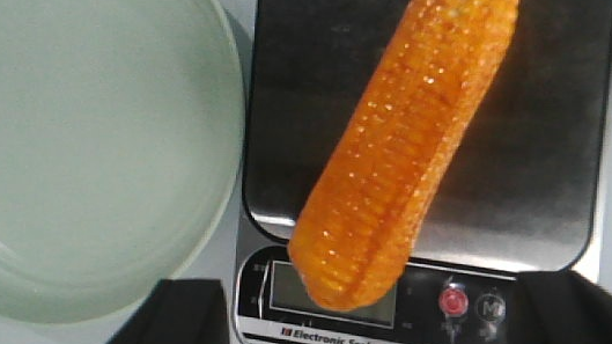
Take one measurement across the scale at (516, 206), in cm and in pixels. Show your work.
Actual size ≈ 13.7 cm
Edge pixels: (248, 127), (604, 158)
Size in pixels = sqrt((604 - 248)^2 + (158 - 127)^2) = 357 px
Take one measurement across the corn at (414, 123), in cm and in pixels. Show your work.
Actual size ≈ 3.5 cm
Edge pixels: (362, 97), (457, 145)
Size in pixels = sqrt((457 - 362)^2 + (145 - 97)^2) = 106 px
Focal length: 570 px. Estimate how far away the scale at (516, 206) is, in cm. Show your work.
Distance from the camera = focal length * actual size / size in pixels = 570 * 13.7 / 357 = 21.9 cm
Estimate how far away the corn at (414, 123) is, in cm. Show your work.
Distance from the camera = focal length * actual size / size in pixels = 570 * 3.5 / 106 = 18.8 cm
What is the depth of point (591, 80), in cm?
20.9
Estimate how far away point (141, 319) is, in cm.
9.9
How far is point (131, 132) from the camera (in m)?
0.274
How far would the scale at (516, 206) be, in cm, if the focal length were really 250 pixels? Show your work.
Distance from the camera = focal length * actual size / size in pixels = 250 * 13.7 / 357 = 9.6 cm
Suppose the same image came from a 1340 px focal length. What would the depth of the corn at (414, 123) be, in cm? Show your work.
Distance from the camera = focal length * actual size / size in pixels = 1340 * 3.5 / 106 = 44.2 cm
